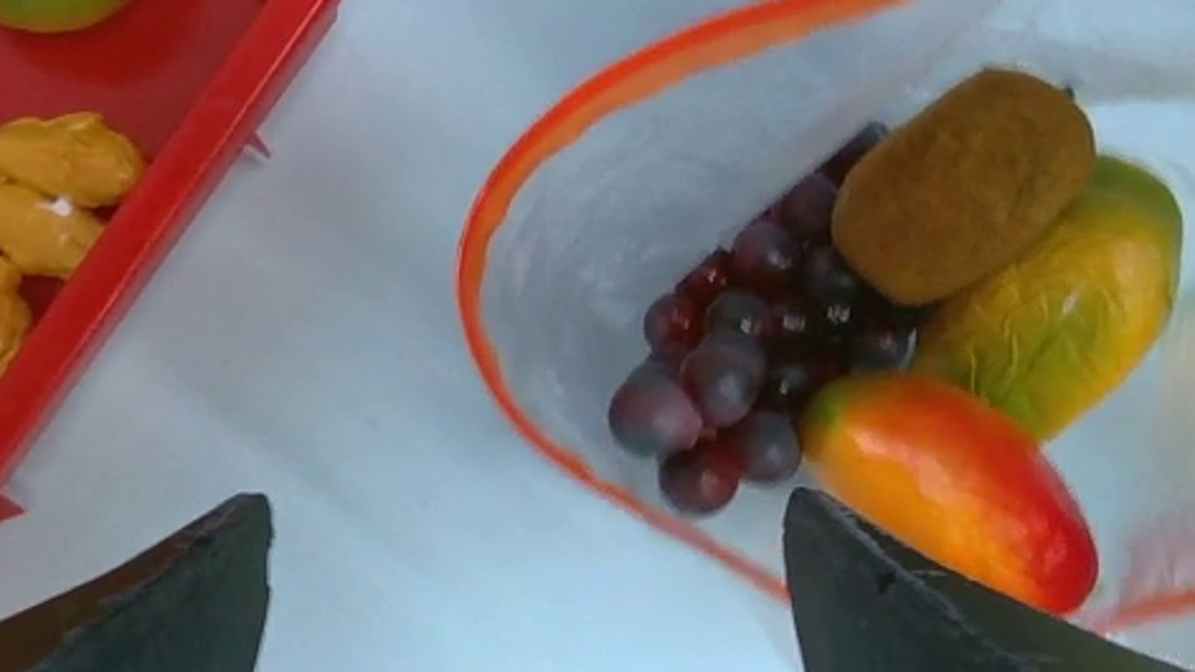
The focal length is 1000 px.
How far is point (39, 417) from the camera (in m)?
0.27
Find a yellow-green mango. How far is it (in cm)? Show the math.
Pixel: (1064, 313)
Opposite edges: (980, 397), (1175, 205)
Span in the image = √((1175 - 980)² + (397 - 205)²) = 274 px
Real span ≈ 7.3 cm
Distance = focal length × real span / span in the image = 1000 × 7.3 / 274 = 26.6 cm
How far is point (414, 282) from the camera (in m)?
0.35
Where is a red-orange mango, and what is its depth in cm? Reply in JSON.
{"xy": [950, 485], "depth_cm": 25.2}
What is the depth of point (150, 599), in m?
0.10
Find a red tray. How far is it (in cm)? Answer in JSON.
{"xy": [265, 31], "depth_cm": 27.0}
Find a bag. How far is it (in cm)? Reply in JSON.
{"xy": [569, 300], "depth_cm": 35.9}
